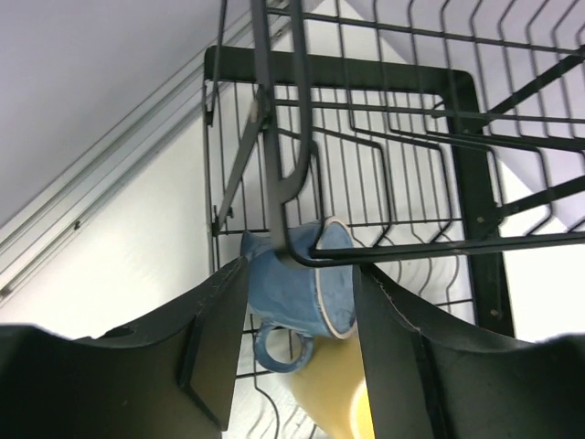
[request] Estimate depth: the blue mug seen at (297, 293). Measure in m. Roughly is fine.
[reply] 0.25m.
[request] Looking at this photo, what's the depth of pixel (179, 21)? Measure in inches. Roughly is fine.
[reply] 13in.
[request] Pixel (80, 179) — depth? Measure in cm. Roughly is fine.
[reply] 32cm.
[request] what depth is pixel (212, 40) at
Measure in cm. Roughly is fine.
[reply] 39cm.
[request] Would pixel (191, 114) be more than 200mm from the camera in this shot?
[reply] Yes.
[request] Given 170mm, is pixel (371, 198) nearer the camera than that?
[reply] No.
